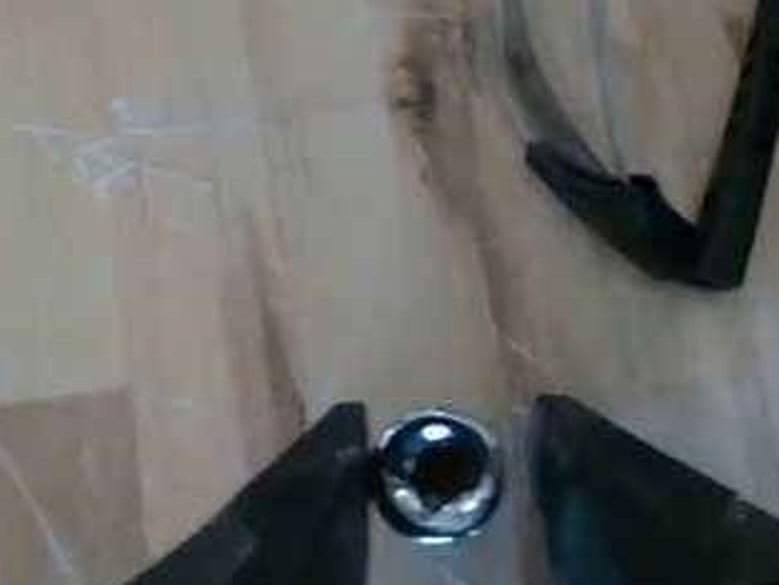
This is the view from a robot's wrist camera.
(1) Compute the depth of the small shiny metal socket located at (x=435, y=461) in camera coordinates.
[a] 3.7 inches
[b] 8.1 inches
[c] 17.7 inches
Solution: a
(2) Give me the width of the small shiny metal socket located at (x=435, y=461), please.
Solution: 0.6 inches.
